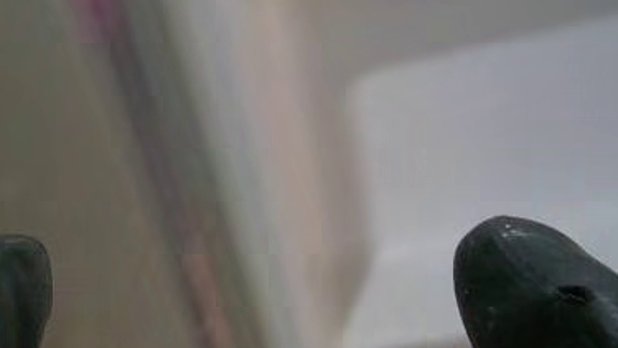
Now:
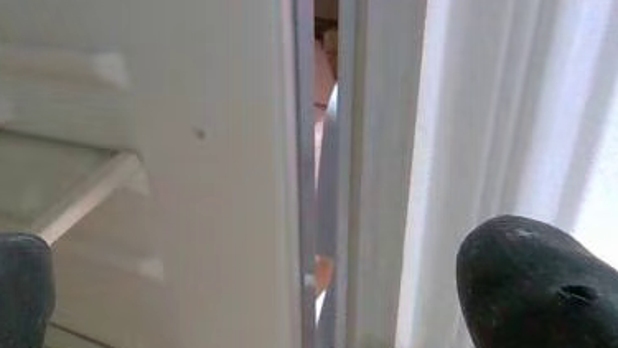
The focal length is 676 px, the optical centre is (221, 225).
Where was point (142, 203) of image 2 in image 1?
hidden
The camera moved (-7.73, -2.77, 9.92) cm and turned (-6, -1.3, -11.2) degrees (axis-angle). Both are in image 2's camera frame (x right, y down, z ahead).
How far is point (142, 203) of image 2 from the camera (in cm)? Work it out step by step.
In image 1: hidden, so can't triangulate
Estimated depth ~ 37.1 cm
